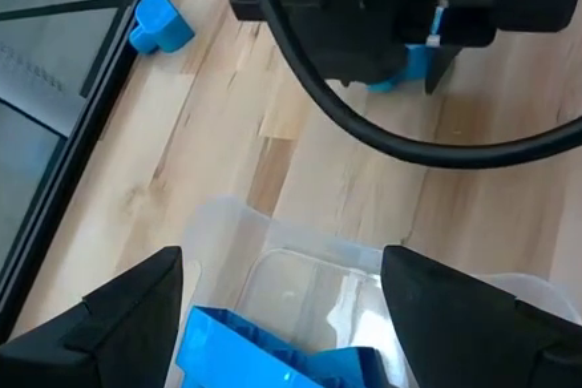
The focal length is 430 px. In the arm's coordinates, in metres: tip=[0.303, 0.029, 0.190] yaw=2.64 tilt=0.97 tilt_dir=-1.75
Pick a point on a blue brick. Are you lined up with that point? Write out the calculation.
Blue brick: at (278, 375)
Where the gripper would land if lowered vertically: (393, 370)
Gap right in the image ≈ -0.046 m
Gap up in the image ≈ -0.008 m
Image right, in the arm's axes = (cos(yaw), sin(yaw)) = (cos(2.64), sin(2.64)) = (-0.877, 0.481)
Image up, in the arm's axes = (-sin(yaw), cos(yaw)) = (-0.481, -0.877)
Move = gap right · image right + gap up · image up = -0.046 · (-0.877, 0.481) + (-0.008) · (-0.481, -0.877) = (0.044, -0.015) m
Goal = tip + move = (0.303, 0.029) + (0.044, -0.015) = (0.347, 0.014) m
Distance to move = √(0.044² + (-0.015)²) = 0.046 m
Lined up (within 0.02 m)? 0.046 ≥ 0.02, so no
